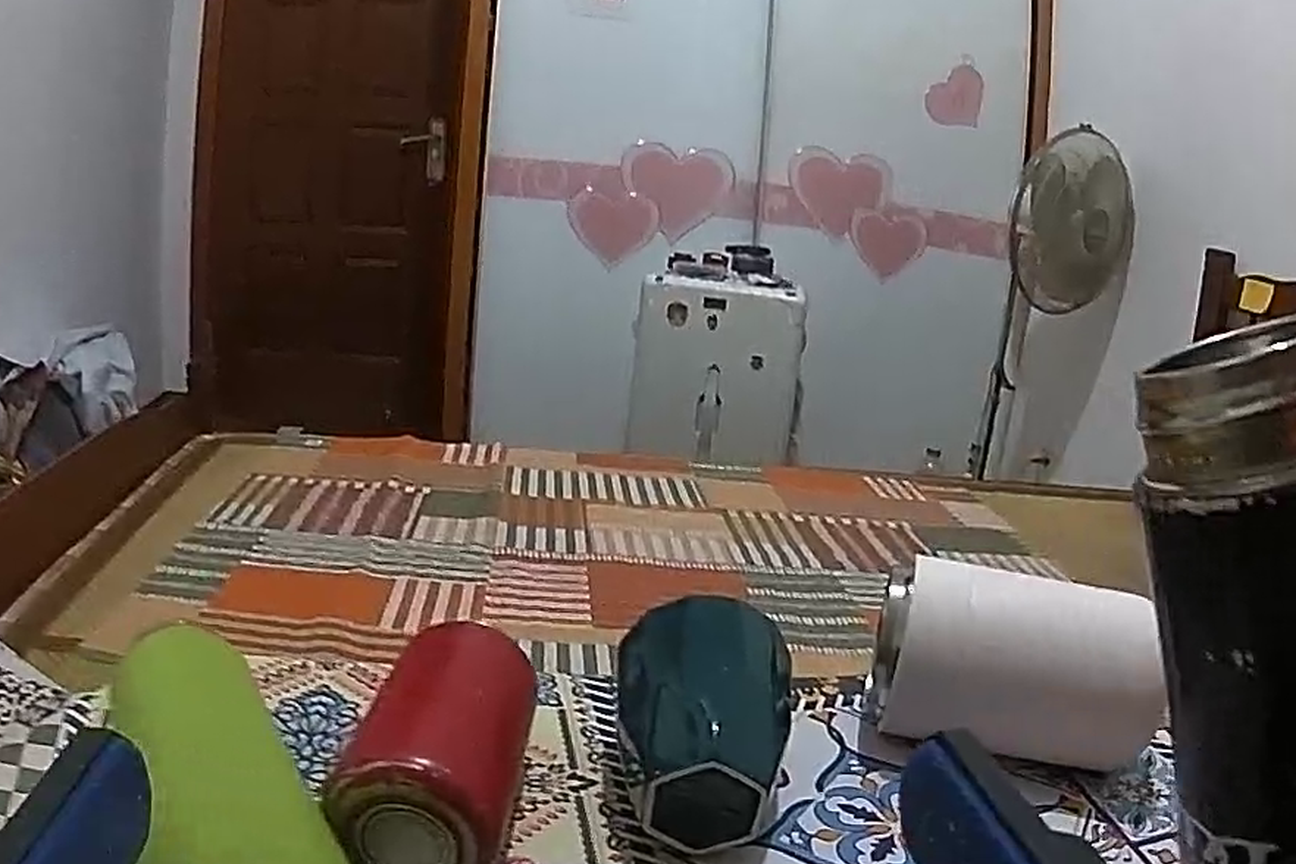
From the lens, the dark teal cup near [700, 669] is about 32.3 centimeters away.
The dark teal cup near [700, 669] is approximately 6.3 centimeters in width.
